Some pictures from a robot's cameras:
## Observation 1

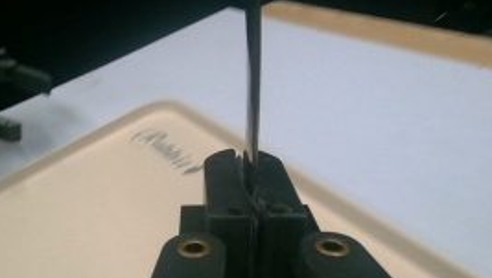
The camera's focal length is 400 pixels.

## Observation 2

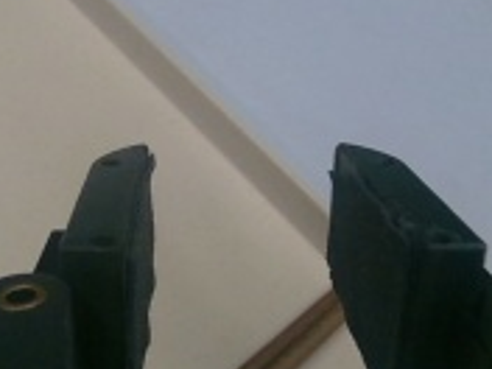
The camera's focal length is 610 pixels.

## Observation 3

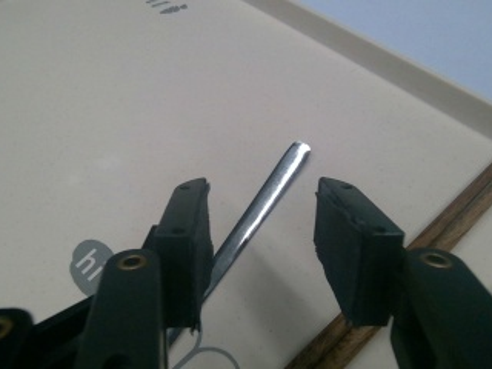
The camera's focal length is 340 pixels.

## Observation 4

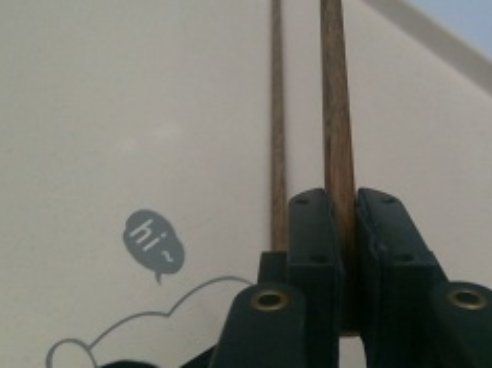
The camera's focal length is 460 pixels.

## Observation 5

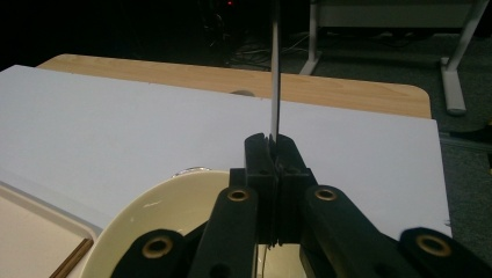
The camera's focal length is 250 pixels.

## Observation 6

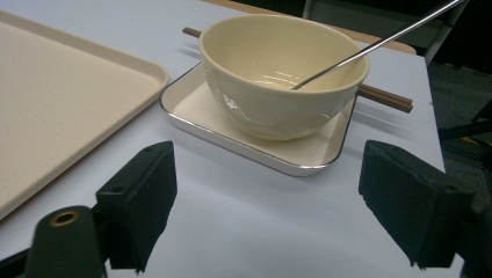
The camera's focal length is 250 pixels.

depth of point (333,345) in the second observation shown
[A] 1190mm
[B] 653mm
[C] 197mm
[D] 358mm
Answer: C
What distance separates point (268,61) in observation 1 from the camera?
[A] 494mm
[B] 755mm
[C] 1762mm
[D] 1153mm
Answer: A
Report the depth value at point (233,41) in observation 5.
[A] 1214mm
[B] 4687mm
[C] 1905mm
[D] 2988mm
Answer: C
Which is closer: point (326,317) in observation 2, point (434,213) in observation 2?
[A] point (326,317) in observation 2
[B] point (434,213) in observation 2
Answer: B
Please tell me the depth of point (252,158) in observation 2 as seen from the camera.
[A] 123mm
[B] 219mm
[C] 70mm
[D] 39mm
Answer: B
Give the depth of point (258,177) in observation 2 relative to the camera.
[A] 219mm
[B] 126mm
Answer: A
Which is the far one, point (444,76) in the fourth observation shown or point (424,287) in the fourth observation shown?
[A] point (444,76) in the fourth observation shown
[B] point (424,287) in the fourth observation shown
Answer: A
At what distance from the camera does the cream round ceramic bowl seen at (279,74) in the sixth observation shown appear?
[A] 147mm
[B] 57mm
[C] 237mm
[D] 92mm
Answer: C
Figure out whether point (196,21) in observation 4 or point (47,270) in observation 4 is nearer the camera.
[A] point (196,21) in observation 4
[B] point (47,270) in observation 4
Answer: B
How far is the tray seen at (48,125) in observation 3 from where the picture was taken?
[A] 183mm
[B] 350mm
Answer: A
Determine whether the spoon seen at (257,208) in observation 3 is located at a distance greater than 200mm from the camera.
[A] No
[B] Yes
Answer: A
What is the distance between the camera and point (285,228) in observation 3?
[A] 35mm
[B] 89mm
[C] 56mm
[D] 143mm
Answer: D
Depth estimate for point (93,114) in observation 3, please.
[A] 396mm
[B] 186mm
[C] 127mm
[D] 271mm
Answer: B
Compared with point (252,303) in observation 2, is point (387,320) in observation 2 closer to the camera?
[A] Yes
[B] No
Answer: A
